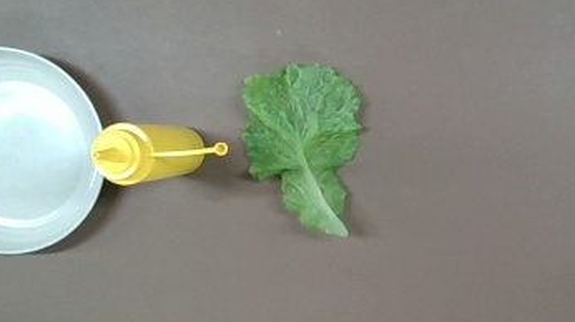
From the viewpoint of someone standing in front of the camera but facing away from the lens, on which side, left or right, does the green lettuce leaf sit relative to the yellow bottle at (130,151)? -> right
If a vertical line is drawn on the image halfway between the green lettuce leaf and the yellow bottle at (130,151), is the yellow bottle at (130,151) to its right or left? -> left
